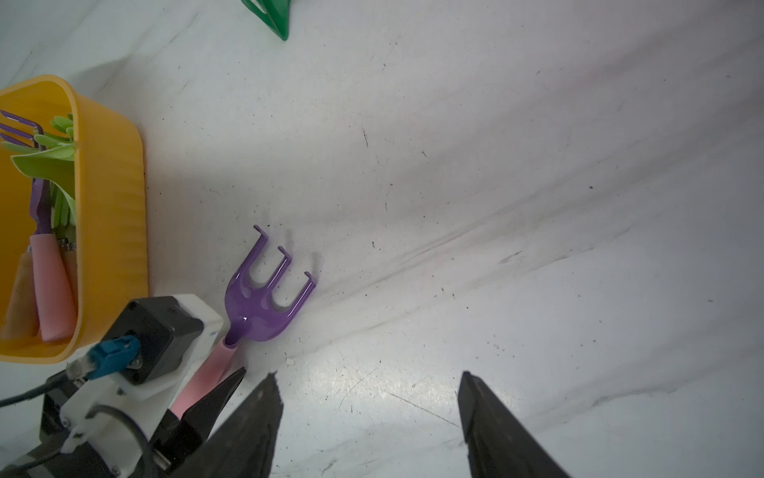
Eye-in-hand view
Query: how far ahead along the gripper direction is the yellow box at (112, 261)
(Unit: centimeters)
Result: Approximately 15.6 cm.
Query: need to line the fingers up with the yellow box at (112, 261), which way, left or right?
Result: Left.
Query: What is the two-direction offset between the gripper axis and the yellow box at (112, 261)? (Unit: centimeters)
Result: 25.1 cm left; 4.5 cm down.
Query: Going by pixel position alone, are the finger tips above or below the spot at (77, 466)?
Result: Above.
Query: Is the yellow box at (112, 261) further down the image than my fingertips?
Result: No.
